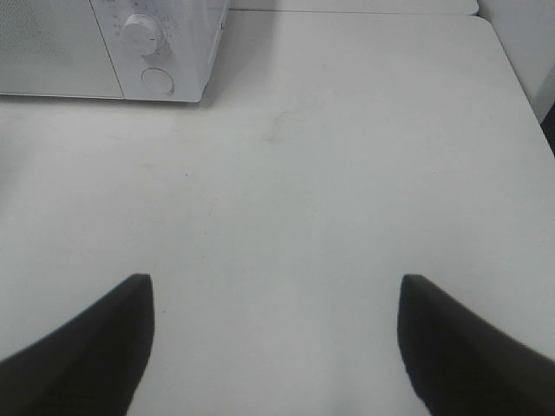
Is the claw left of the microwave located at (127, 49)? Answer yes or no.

no

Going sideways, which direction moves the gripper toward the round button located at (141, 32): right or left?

left

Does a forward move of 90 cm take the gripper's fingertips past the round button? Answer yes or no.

yes

